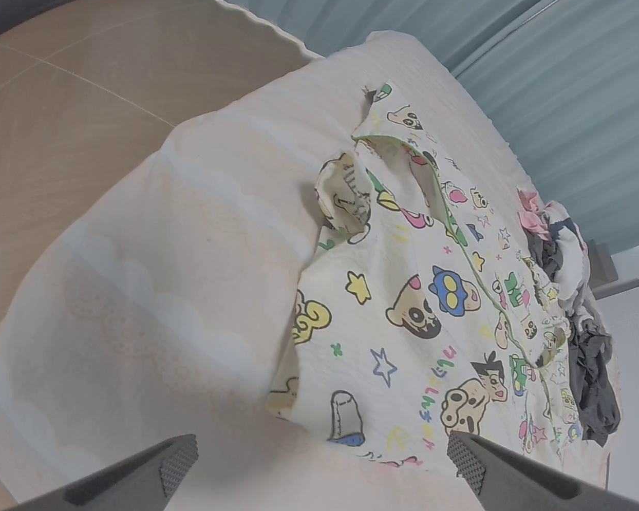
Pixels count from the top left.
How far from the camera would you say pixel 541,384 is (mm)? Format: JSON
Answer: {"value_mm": 279}
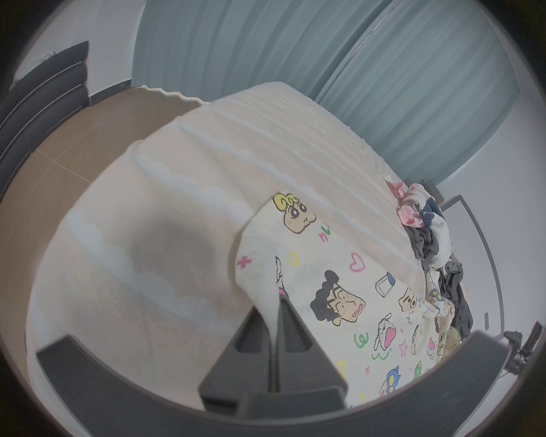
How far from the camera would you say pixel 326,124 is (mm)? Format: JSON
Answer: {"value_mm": 468}
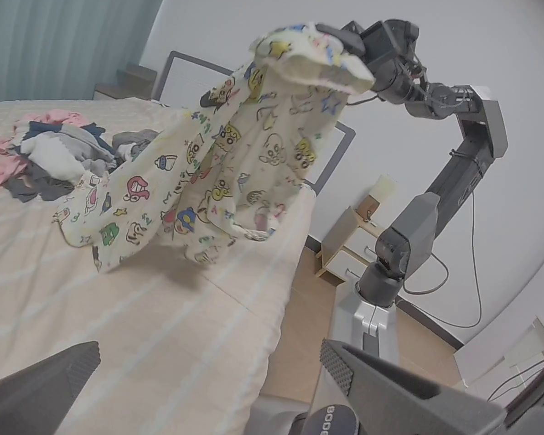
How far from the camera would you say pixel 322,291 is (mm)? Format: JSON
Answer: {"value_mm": 1514}
